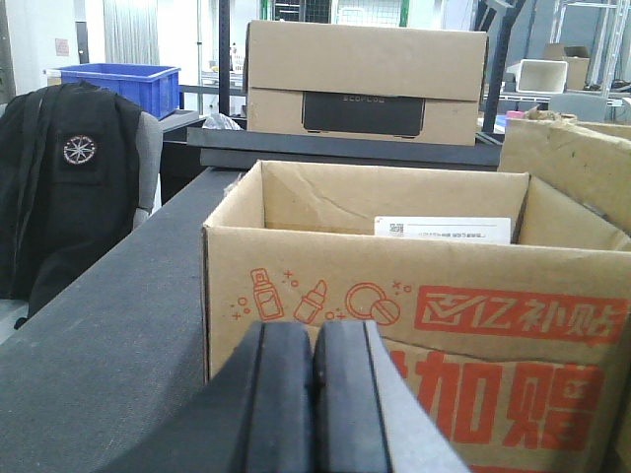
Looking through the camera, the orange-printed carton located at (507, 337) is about twenty-two centimetres away.
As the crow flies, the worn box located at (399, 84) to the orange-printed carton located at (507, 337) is eighty centimetres.
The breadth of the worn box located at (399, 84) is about twenty-one centimetres.
